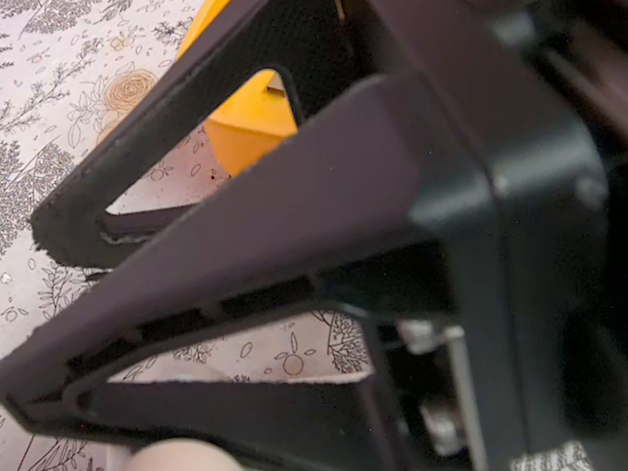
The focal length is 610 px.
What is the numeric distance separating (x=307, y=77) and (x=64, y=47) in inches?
14.65

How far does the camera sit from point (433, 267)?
2.59 inches

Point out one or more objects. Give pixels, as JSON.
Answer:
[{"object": "yellow tray", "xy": [240, 141]}]

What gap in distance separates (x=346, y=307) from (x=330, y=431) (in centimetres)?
3.8

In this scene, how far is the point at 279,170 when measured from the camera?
75mm

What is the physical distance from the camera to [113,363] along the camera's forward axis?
0.088m

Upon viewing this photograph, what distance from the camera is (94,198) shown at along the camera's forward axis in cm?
11.8

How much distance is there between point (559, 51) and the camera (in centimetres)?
7.8

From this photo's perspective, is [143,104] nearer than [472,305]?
No

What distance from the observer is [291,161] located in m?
0.075

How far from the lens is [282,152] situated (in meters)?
0.077

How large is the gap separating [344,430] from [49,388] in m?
0.048

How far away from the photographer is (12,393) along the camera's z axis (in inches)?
3.62

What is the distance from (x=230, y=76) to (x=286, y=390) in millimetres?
53

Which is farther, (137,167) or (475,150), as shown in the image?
(137,167)

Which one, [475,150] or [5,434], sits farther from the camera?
[5,434]

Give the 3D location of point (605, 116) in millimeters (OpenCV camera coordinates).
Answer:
(29, -12, 70)

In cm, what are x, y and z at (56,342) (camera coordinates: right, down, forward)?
(-3.9, 1.5, 8.7)
